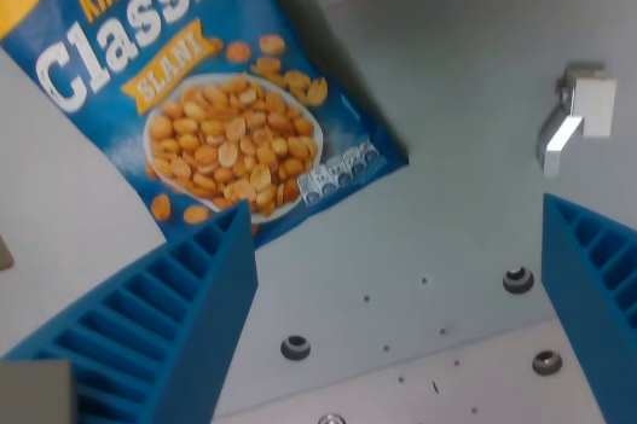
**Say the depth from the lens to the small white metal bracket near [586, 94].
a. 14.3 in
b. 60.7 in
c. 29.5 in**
a.

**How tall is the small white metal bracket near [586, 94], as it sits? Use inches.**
0.8 in

